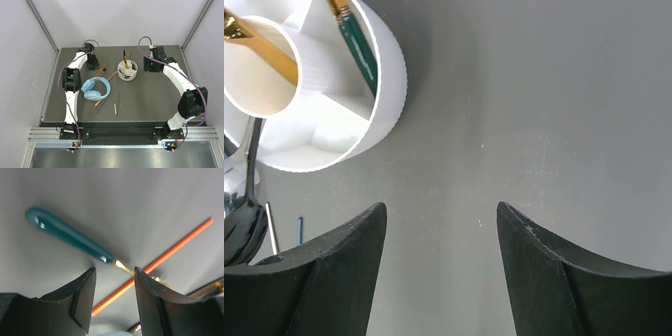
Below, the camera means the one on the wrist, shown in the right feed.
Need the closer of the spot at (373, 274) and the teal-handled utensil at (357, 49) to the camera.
Checking the spot at (373, 274) against the teal-handled utensil at (357, 49), the one with less depth is the spot at (373, 274).

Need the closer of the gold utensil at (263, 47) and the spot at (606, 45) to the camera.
Checking the gold utensil at (263, 47) against the spot at (606, 45), the one with less depth is the gold utensil at (263, 47).

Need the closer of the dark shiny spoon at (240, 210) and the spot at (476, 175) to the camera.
Checking the dark shiny spoon at (240, 210) against the spot at (476, 175), the one with less depth is the dark shiny spoon at (240, 210).

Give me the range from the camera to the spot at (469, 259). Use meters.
Looking through the camera, the spot at (469, 259) is about 0.317 m away.

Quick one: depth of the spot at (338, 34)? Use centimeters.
In camera coordinates, the spot at (338, 34) has a depth of 21.0 cm.

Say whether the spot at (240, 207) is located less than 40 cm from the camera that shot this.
yes

